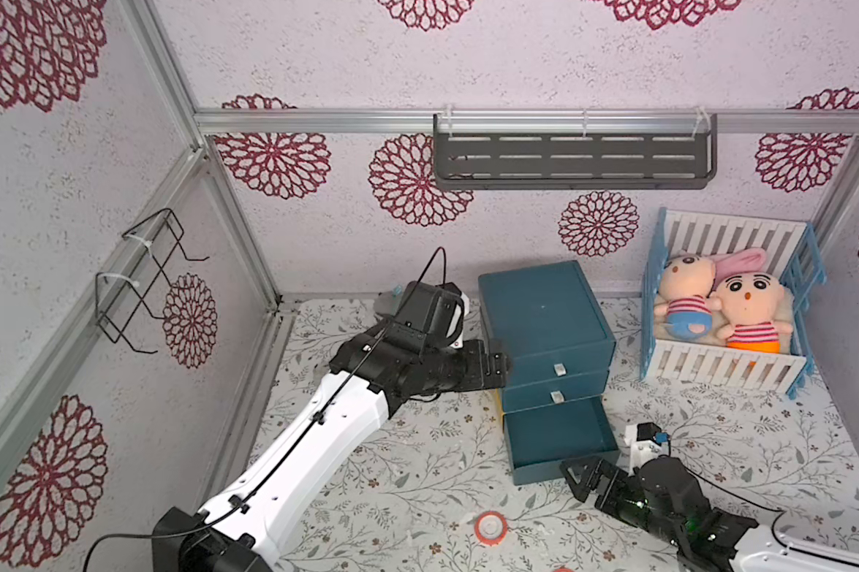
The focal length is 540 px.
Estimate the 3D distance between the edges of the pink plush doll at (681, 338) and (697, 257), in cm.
16.8
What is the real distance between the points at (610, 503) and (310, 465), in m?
0.440
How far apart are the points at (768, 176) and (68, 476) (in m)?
1.253
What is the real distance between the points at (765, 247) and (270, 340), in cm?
107.5
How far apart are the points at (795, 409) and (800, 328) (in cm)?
15.9
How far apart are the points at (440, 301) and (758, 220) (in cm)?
78.9
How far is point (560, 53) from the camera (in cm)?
88.4
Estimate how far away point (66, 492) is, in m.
0.698
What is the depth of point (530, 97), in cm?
93.9
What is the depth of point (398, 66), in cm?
89.7
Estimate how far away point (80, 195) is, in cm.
71.6
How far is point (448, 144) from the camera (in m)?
0.953
